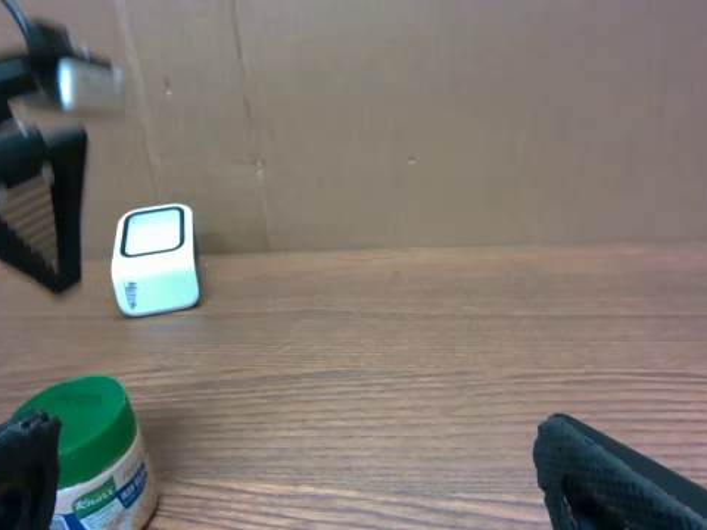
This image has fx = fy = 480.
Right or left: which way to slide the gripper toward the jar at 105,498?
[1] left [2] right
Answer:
1
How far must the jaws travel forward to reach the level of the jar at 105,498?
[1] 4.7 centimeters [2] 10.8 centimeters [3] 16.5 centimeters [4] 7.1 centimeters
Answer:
2
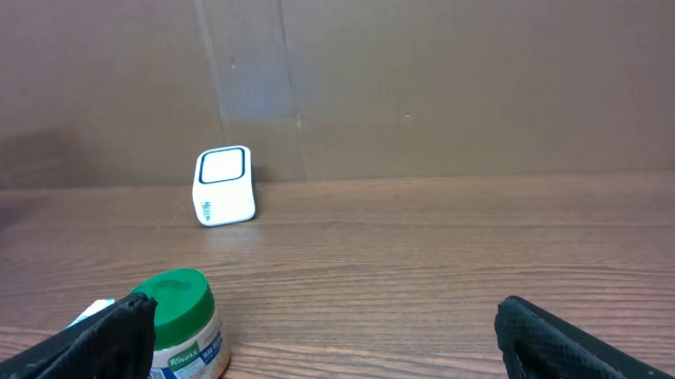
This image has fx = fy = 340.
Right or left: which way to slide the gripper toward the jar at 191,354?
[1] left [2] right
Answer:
1
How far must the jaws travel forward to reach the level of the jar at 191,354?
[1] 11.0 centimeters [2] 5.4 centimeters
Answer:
1
